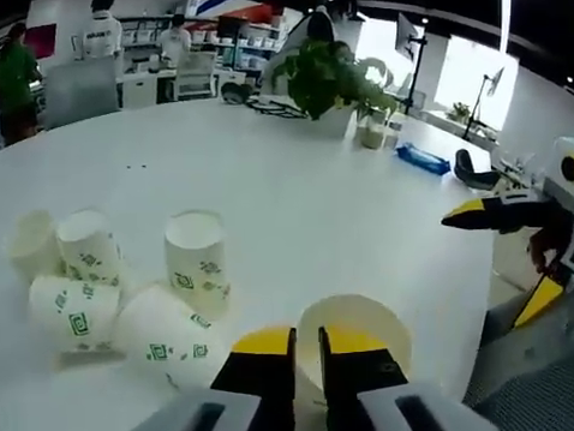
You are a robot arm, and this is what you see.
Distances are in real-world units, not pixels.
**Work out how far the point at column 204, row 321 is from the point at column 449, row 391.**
23.5 centimetres.

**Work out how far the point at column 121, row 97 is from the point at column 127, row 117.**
182.0 centimetres.

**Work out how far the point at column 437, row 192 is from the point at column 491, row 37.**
536.3 centimetres.

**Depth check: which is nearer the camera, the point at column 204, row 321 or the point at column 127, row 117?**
The point at column 204, row 321.

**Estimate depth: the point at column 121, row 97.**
196.3 centimetres.

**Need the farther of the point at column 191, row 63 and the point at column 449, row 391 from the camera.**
The point at column 191, row 63.

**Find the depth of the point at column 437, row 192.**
54.1 centimetres.

